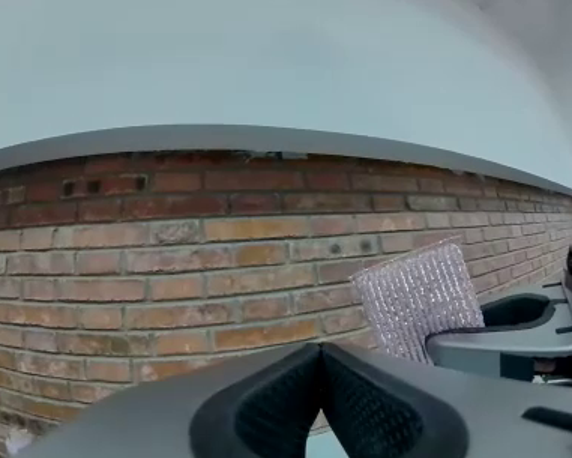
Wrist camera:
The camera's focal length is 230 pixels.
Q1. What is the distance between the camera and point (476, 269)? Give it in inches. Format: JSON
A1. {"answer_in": 25.0}

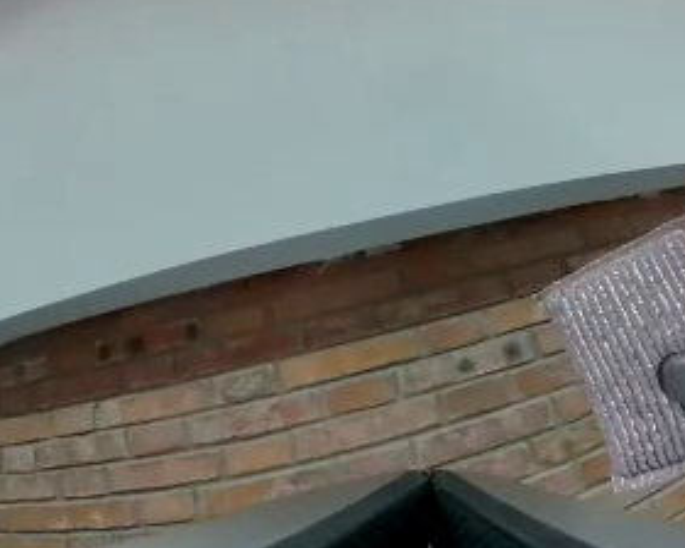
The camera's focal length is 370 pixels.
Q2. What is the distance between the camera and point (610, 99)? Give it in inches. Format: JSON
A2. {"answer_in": 21.3}

